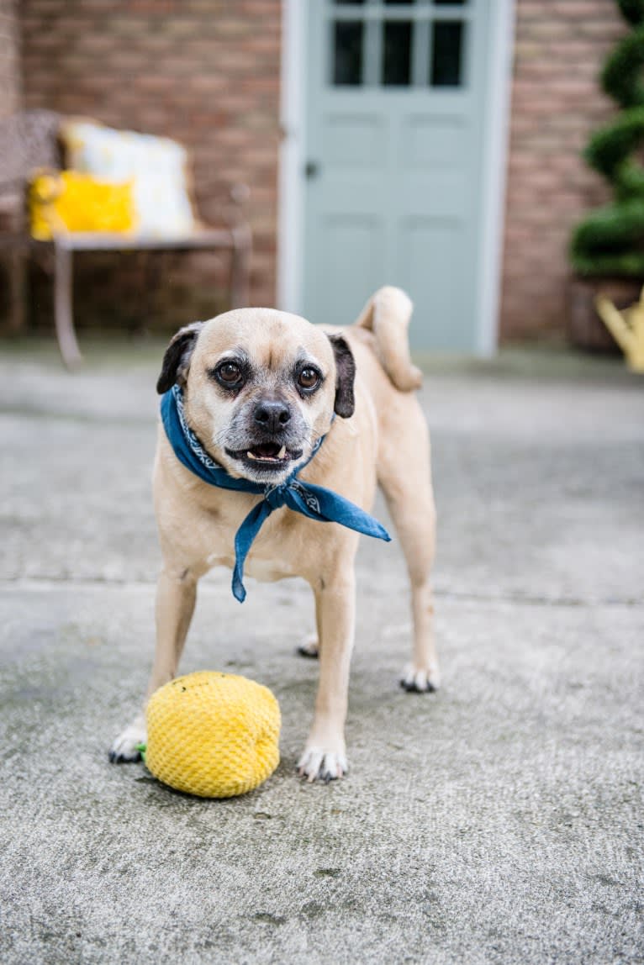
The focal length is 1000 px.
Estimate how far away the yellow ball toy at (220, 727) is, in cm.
168.0
